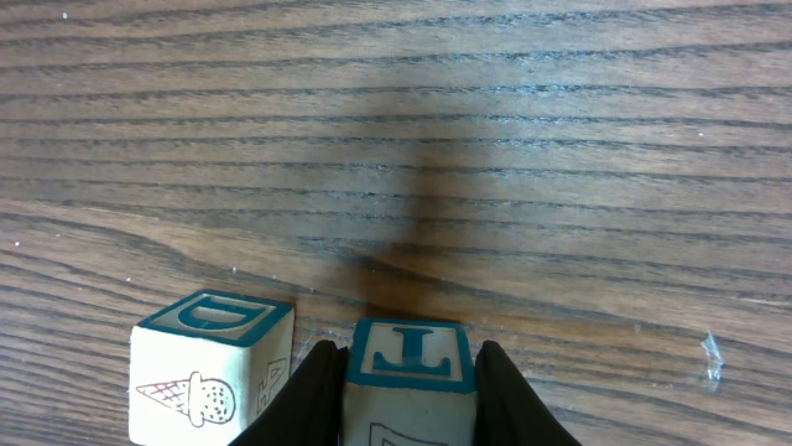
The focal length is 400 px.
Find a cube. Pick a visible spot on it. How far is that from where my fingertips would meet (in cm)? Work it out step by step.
Where the fingertips would meet: at (393, 366), depth ≈ 9.5 cm
Cube: at (411, 394), depth ≈ 7.5 cm
Forward = object depth - fingertip depth = 7.5 - 9.5 = -2.0 cm
Right of the fingertips ≈ 0.4 cm
Down from the fingertips ≈ -0.2 cm
Distance = √(forward² + right² + down²) = √((-2.0)² + 0.4² + (-0.2)²) = 2.0 cm
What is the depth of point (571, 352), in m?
0.114
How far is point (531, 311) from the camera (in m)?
0.113
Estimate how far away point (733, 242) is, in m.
0.105
